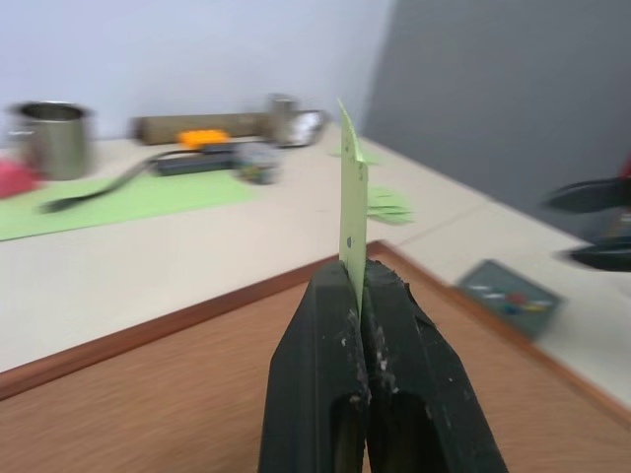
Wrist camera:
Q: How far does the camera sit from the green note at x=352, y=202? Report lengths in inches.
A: approximately 3.3 inches
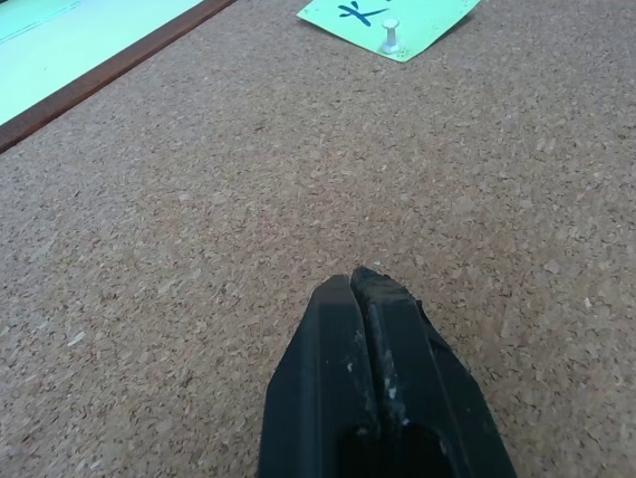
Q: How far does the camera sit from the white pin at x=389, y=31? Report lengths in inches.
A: approximately 7.4 inches
